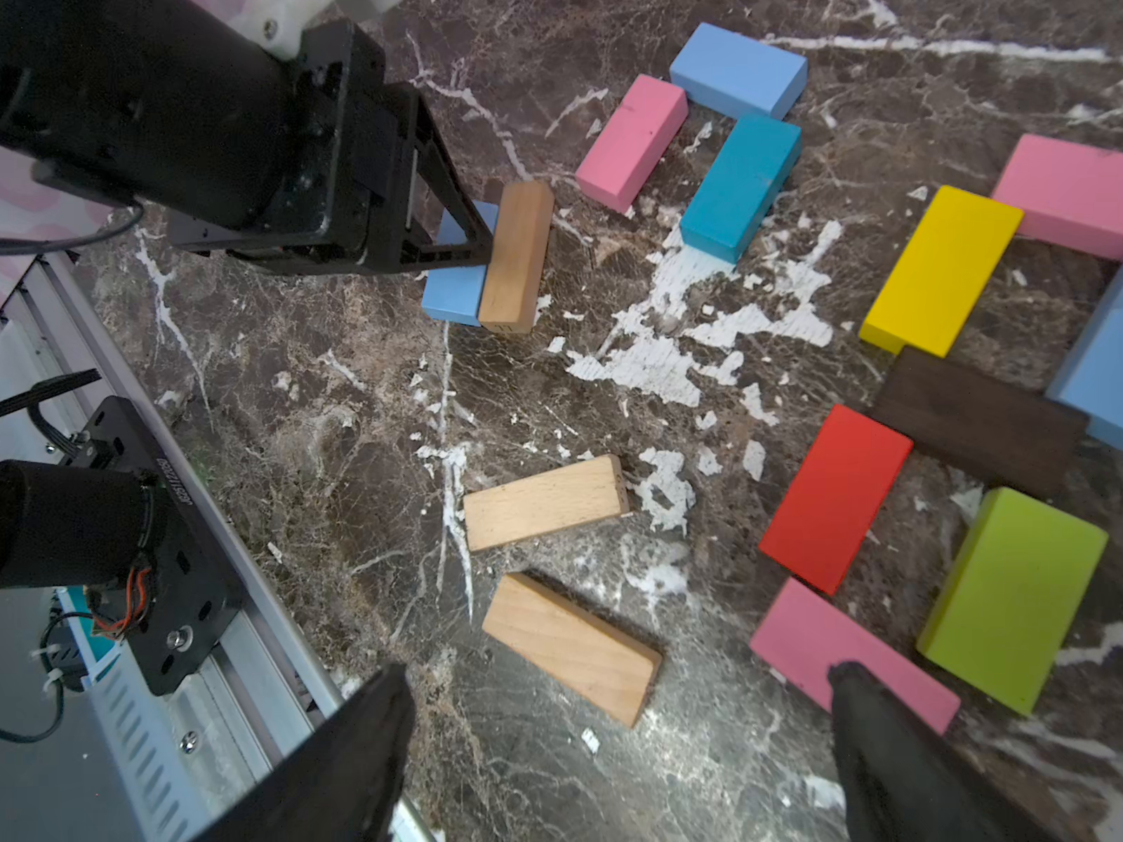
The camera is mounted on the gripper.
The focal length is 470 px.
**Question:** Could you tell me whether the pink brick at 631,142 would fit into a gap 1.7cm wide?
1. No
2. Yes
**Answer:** 1. No

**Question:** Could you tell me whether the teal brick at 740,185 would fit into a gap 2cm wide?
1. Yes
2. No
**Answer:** 2. No

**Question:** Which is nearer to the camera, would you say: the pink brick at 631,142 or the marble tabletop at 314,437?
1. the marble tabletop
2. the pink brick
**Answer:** 2. the pink brick

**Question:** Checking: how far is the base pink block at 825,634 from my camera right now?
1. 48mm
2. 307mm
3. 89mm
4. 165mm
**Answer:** 4. 165mm

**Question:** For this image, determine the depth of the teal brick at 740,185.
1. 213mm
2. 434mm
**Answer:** 1. 213mm

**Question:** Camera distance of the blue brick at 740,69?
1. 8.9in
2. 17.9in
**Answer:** 1. 8.9in

